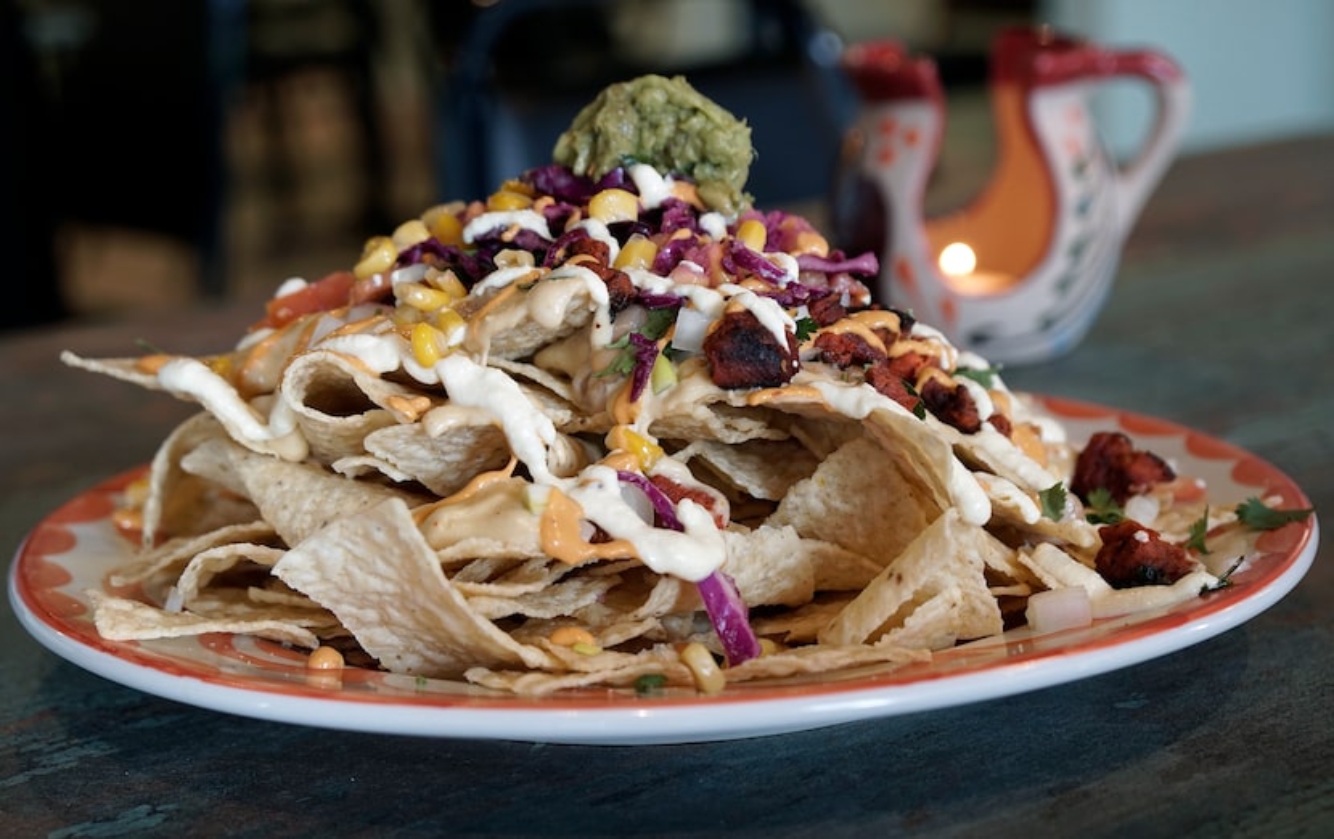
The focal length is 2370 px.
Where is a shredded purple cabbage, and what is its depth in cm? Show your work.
Location: (709, 585)
Edges: (637, 473), (752, 658)
Size in the image = √((752 - 637)² + (658 - 473)²) = 218 px
True size ≈ 4.7 cm
Distance = focal length × true size / size in the image = 2370 × 4.7 / 218 = 51.1 cm
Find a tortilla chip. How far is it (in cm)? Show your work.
Location: (399, 595)
Edges: (309, 537), (550, 666)
Size in the image = √((550 - 309)² + (666 - 537)²) = 273 px
True size ≈ 5.8 cm
Distance = focal length × true size / size in the image = 2370 × 5.8 / 273 = 50.4 cm
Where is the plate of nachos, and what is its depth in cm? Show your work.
Location: (637, 482)
Edges: (58, 511), (1312, 511)
Size in the image = 1312 - 58 = 1254 px
True size ≈ 28.6 cm
Distance = focal length × true size / size in the image = 2370 × 28.6 / 1254 = 54.1 cm
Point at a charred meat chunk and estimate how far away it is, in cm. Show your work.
Location: (1117, 468)
Edges: (1076, 466), (1175, 473)
Size in the image = √((1175 - 1076)² + (473 - 466)²) = 99 px
True size ≈ 2.6 cm
Distance = focal length × true size / size in the image = 2370 × 2.6 / 99 = 62.2 cm
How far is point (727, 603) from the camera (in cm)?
50.6
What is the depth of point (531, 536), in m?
0.507
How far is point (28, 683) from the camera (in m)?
0.569
